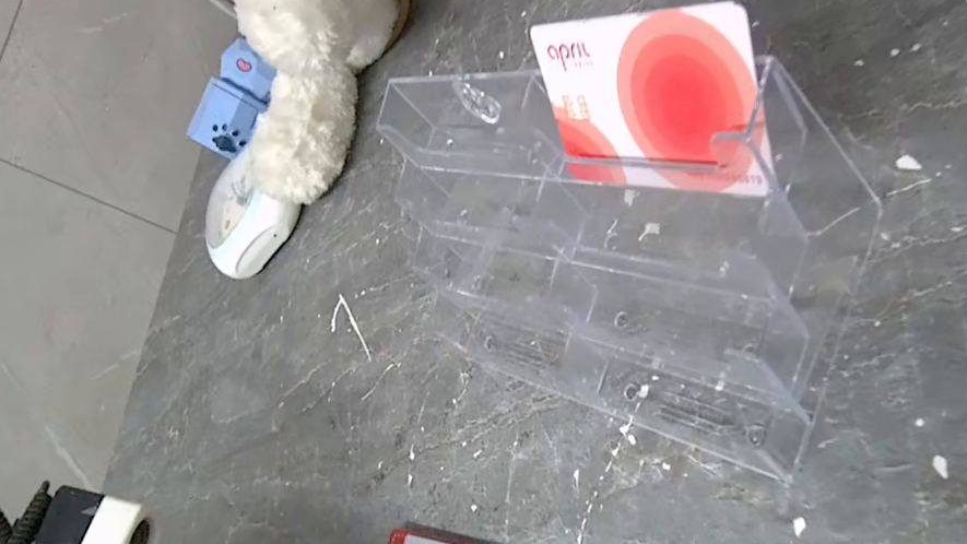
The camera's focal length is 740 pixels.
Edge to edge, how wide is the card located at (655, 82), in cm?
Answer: about 5.4 cm
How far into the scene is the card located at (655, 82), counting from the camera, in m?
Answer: about 0.235 m
